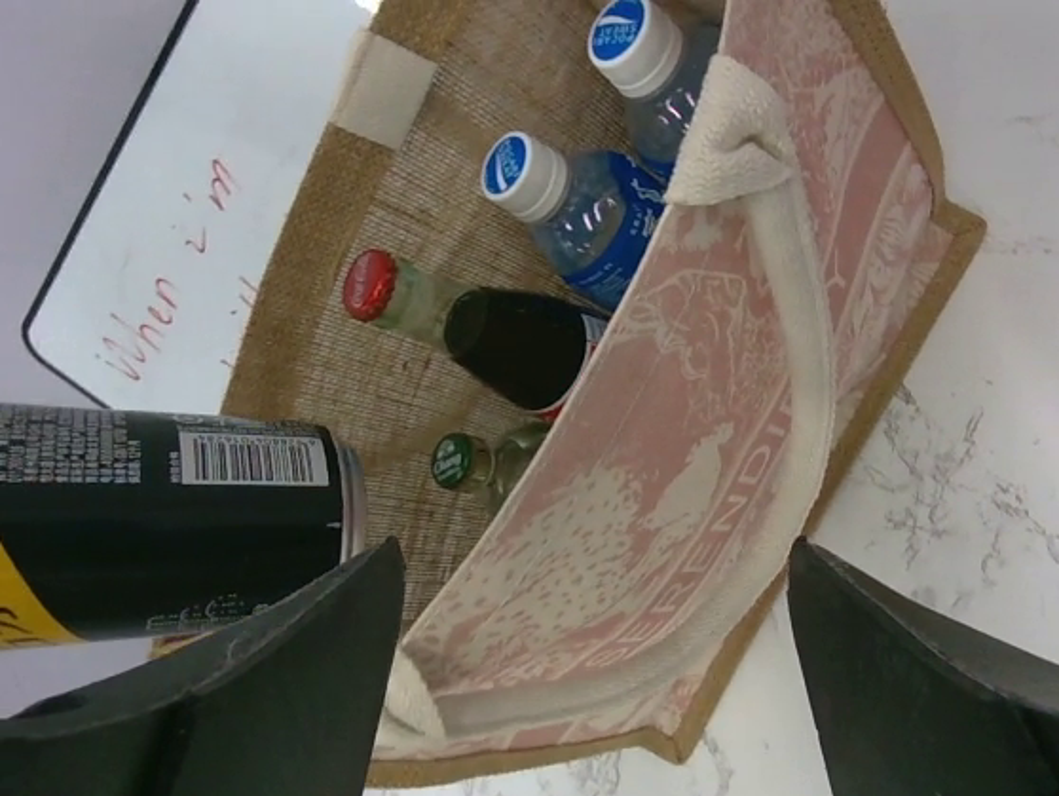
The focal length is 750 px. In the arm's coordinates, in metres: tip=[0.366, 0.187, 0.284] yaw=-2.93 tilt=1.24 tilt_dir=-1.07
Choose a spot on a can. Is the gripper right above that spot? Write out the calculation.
Can: pixel (148, 523)
Going straight down, the gripper lands at: (967, 617)
Gap right in the image ≈ -0.081 m
Gap up in the image ≈ 0.010 m
Image right, in the arm's axes = (cos(yaw), sin(yaw)) = (cos(-2.93), sin(-2.93)) = (-0.978, -0.210)
Image up, in the arm's axes = (-sin(yaw), cos(yaw)) = (0.210, -0.978)
Move = gap right × image right + gap up × image up = -0.081 × (-0.978, -0.210) + 0.010 × (0.210, -0.978) = (0.081, 0.007) m
New position = tip + move = (0.366, 0.187) + (0.081, 0.007) = (0.447, 0.194) m
Distance to move = √(0.081² + 0.007²) = 0.081 m
Lined up (within 0.02 m)? 0.081 ≥ 0.02, so no
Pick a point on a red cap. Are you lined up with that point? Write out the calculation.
Red cap: pixel (369, 285)
Going straight down, the gripper lands at: (967, 617)
Gap right in the image ≈ -0.127 m
Gap up in the image ≈ 0.115 m
Image right, in the arm's axes = (cos(yaw), sin(yaw)) = (cos(-2.93), sin(-2.93)) = (-0.978, -0.210)
Image up, in the arm's axes = (-sin(yaw), cos(yaw)) = (0.210, -0.978)
Move = gap right × image right + gap up × image up = -0.127 × (-0.978, -0.210) + 0.115 × (0.210, -0.978) = (0.148, -0.086) m
New position = tip + move = (0.366, 0.187) + (0.148, -0.086) = (0.514, 0.101) m
Distance to move = √(0.148² + (-0.086)²) = 0.171 m
Lined up (within 0.02 m)? 0.171 ≥ 0.02, so no
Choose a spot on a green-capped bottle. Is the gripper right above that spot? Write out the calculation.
Green-capped bottle: pixel (465, 464)
Going straight down, the gripper lands at: (967, 617)
Gap right in the image ≈ -0.161 m
Gap up in the image ≈ 0.069 m
Image right, in the arm's axes = (cos(yaw), sin(yaw)) = (cos(-2.93), sin(-2.93)) = (-0.978, -0.210)
Image up, in the arm's axes = (-sin(yaw), cos(yaw)) = (0.210, -0.978)
Move = gap right × image right + gap up × image up = -0.161 × (-0.978, -0.210) + 0.069 × (0.210, -0.978) = (0.172, -0.034) m
New position = tip + move = (0.366, 0.187) + (0.172, -0.034) = (0.538, 0.153) m
Distance to move = √(0.172² + (-0.034)²) = 0.175 m
Lined up (within 0.02 m)? 0.175 ≥ 0.02, so no
